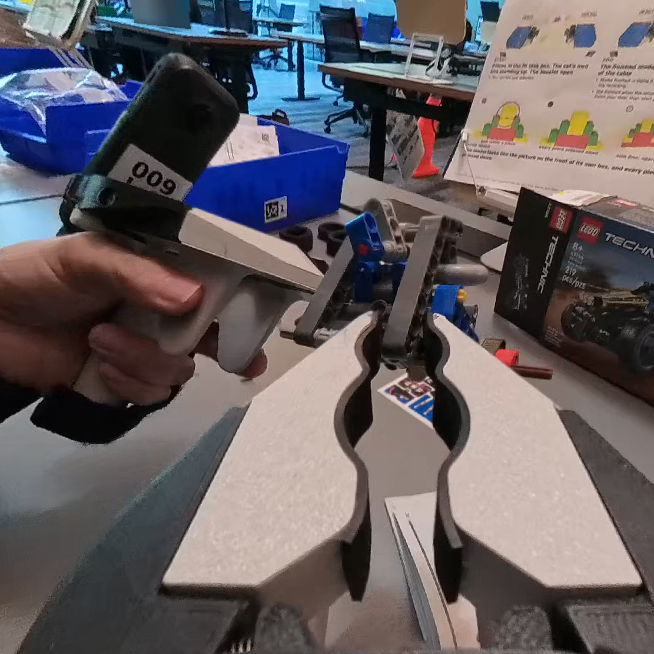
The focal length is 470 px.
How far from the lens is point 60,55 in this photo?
131.7 centimetres

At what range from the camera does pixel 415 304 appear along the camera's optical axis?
14.0 cm

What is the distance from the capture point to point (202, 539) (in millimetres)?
71

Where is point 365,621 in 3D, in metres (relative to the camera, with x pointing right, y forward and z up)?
(0.022, 0.239, -0.156)

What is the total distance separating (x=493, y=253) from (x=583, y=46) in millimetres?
256

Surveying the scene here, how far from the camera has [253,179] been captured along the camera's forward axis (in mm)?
636

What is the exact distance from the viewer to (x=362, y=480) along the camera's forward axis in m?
0.077

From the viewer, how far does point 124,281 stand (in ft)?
0.686

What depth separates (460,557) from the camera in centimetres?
6.6

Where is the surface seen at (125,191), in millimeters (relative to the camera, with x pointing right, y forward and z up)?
(-77, 210, 53)

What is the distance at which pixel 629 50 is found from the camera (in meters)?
0.467

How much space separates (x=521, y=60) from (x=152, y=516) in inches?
25.12

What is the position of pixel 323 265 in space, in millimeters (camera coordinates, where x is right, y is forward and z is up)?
(4, 608, 73)

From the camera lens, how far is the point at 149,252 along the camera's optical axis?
22.1cm
